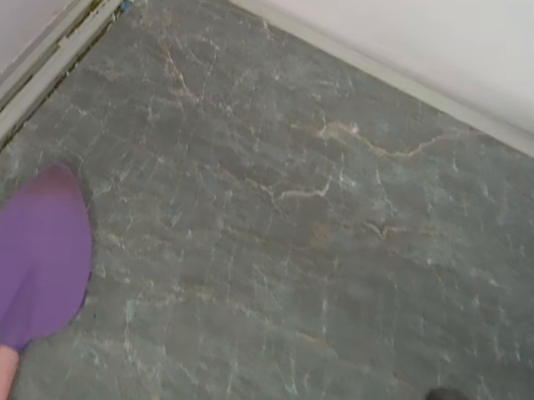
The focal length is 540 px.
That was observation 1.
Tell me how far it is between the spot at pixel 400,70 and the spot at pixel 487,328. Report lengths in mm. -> Approximately 207 millimetres.
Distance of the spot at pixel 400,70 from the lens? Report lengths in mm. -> About 500 millimetres.
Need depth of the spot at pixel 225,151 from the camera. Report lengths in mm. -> Roughly 409 millimetres.
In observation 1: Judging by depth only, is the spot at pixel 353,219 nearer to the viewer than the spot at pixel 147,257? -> No
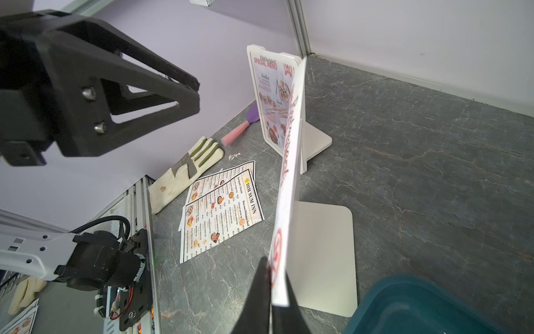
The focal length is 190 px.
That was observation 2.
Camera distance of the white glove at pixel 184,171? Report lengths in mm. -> Looks like 568 millimetres.
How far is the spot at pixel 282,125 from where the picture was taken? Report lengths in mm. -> About 358 millimetres from the camera.
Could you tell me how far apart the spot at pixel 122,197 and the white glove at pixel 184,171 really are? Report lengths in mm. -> roughly 263 millimetres
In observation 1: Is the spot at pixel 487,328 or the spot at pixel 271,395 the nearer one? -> The nearer one is the spot at pixel 271,395.
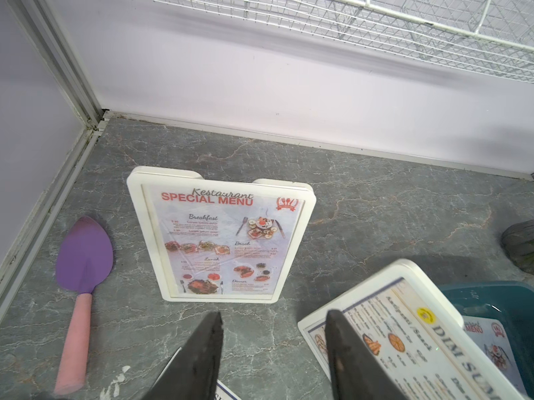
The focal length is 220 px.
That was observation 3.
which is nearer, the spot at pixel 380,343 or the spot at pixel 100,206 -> the spot at pixel 380,343
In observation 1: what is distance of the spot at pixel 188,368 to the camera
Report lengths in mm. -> Around 335 millimetres.
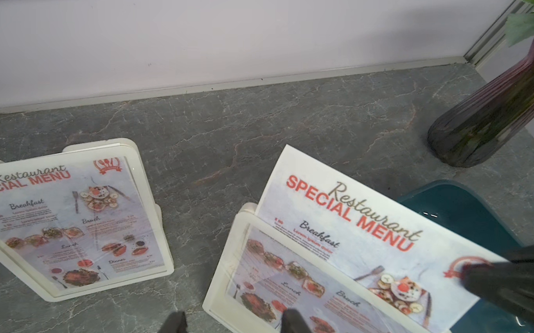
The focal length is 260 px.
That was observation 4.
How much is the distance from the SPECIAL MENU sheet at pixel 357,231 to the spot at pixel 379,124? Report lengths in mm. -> The distance is about 451 millimetres.
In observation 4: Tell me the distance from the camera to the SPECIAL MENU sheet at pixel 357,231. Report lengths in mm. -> 173 millimetres, roughly.
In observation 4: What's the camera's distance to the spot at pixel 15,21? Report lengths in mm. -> That's 357 millimetres.
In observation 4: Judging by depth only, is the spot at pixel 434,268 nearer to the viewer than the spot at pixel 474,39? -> Yes
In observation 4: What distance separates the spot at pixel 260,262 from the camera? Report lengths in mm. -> 225 millimetres, roughly.
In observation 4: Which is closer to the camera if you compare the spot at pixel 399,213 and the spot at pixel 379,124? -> Looks like the spot at pixel 399,213.
